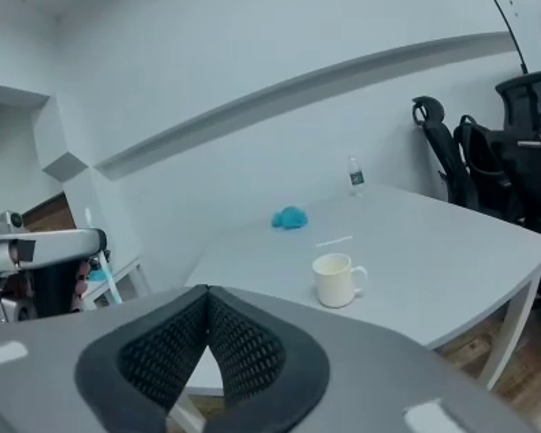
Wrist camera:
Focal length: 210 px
<question>how far away is the point at <34, 277> from the camera in this shot
Options: 11.9 centimeters | 6.7 centimeters</question>
<answer>11.9 centimeters</answer>
<question>how far away is the point at <303, 28> from the camera in this shot
Options: 99.8 centimeters | 181.7 centimeters</question>
<answer>99.8 centimeters</answer>
<question>how far away is the point at <220, 135> from the camera in this shot
Options: 128.1 centimeters | 219.6 centimeters | 376.5 centimeters | 74.7 centimeters</question>
<answer>128.1 centimeters</answer>
<question>how far away is the point at <142, 17> from the camera in this shot
Options: 88.9 centimeters | 169.9 centimeters</question>
<answer>88.9 centimeters</answer>
<question>how far away is the point at <176, 156> from the camera in this shot
Options: 61.0 centimeters | 130.3 centimeters | 89.2 centimeters</question>
<answer>130.3 centimeters</answer>
